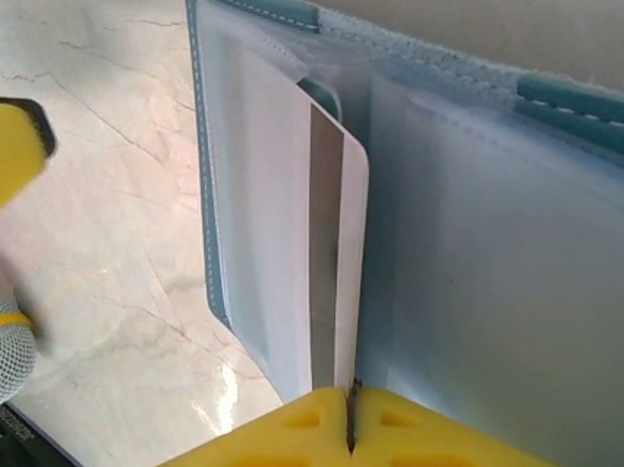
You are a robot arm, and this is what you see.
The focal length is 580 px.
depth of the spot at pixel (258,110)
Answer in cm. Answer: 11.2
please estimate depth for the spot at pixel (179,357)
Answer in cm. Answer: 22.2
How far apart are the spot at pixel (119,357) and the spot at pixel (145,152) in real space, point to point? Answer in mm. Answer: 111
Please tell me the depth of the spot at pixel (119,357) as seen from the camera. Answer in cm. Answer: 25.5
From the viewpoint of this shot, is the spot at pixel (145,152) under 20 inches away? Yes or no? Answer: Yes
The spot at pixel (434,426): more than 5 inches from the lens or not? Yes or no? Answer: No
